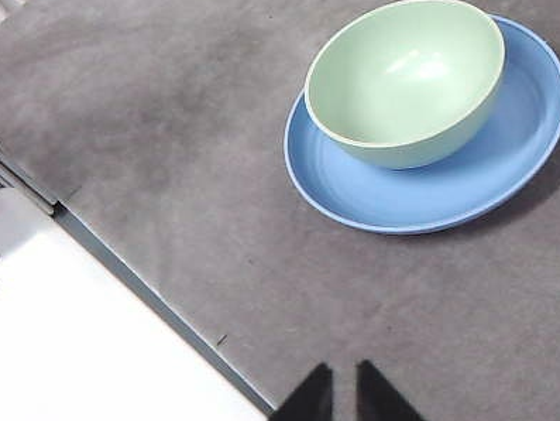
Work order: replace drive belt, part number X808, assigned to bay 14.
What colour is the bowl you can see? The bowl is pale green.
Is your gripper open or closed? Nearly closed
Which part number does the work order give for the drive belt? The part number for the drive belt is X808.
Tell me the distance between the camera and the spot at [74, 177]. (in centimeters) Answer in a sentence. The range from the camera to the spot at [74, 177] is 57.8 cm.
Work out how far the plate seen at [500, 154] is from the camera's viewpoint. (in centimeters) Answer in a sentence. The estimated depth of the plate seen at [500, 154] from the camera is 41.5 cm.
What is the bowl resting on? A plate
